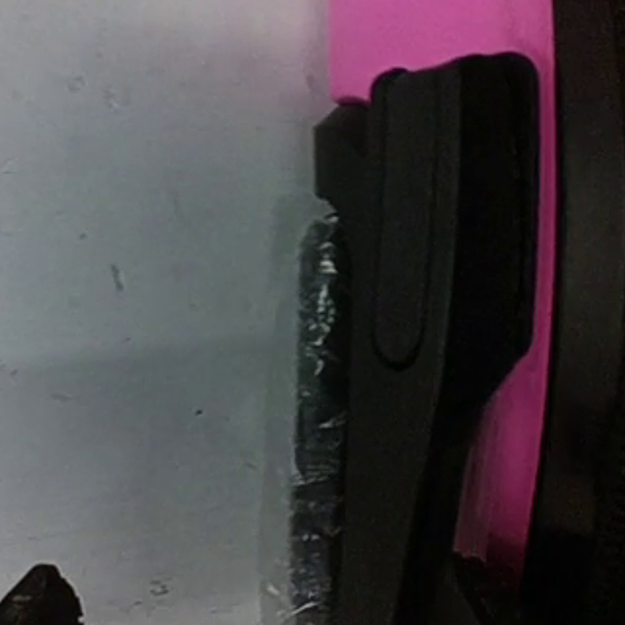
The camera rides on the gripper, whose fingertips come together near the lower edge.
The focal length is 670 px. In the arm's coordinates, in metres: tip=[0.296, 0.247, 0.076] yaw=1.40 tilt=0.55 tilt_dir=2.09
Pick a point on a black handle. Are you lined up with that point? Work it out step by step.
Black handle: pixel (422, 282)
Spot straight below the gripper: (122, 432)
Gap right in the picture: about 0.025 m
Gap up in the picture: about 0.047 m
Picture right, in the arm's axes = (cos(yaw), sin(yaw)) = (cos(1.40), sin(1.40)) = (0.170, 0.985)
Picture up, in the arm's axes = (-sin(yaw), cos(yaw)) = (-0.985, 0.170)
Move = gap right * picture right + gap up * picture up = 0.025 * (0.170, 0.985) + 0.047 * (-0.985, 0.170) = (-0.042, 0.033) m
Target = tip + move = (0.296, 0.247) + (-0.042, 0.033) = (0.254, 0.280) m
Length of the move = sqrt((-0.042)^2 + 0.033^2) = 0.053 m
Lined up (within 0.02 m)? 0.053 >= 0.02, so no
